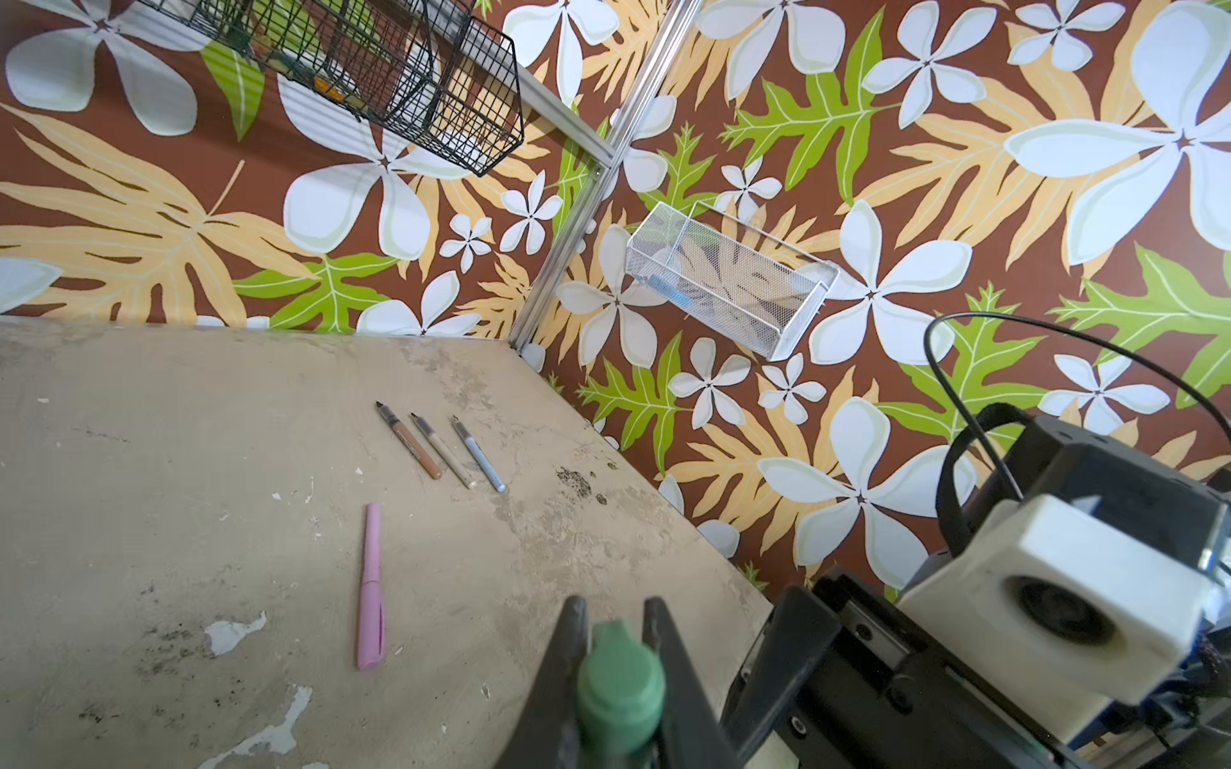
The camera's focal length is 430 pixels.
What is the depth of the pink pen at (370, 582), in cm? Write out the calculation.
Actual size ≈ 13.3 cm
Edge pixels: (370, 503), (370, 667)
Size in pixels = 667 - 503 = 164 px
Depth = focal length · actual size / size in pixels = 430 · 13.3 / 164 = 34.9 cm
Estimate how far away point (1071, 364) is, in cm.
51.4
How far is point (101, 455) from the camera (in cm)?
30.9
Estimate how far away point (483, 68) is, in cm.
52.9
